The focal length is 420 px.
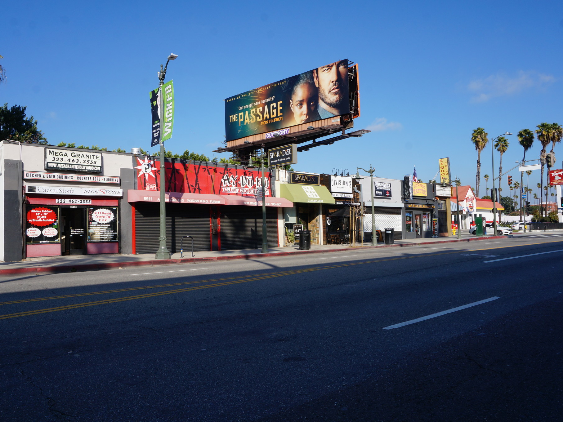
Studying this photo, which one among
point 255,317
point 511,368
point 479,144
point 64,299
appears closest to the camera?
point 511,368

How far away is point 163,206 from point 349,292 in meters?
12.0

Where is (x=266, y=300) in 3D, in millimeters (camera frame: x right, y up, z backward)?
(-264, -1634, -7697)

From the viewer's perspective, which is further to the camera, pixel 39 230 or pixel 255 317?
pixel 39 230

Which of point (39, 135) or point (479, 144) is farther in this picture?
point (479, 144)

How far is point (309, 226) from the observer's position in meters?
30.9

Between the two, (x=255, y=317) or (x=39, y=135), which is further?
(x=39, y=135)

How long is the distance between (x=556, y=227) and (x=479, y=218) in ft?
126

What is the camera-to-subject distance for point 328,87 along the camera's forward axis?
2920 cm

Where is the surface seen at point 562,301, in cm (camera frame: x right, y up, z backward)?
(495, -159, -735)

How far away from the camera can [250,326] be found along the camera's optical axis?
5.87 meters

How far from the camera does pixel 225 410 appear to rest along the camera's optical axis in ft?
10.8

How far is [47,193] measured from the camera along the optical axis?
1876cm

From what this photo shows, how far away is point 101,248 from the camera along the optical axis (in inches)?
812

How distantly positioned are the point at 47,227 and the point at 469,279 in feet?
57.9

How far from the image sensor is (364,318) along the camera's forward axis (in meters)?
6.25

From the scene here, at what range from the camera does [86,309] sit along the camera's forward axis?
23.1ft

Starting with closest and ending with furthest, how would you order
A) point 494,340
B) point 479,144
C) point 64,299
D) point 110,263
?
1. point 494,340
2. point 64,299
3. point 110,263
4. point 479,144

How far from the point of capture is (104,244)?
20.7 m

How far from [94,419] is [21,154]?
18.4 metres

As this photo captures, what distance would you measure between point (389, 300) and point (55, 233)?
1708cm

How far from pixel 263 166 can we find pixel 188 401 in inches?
861

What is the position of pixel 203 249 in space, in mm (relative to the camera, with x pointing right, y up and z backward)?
(-4433, -2200, -24027)
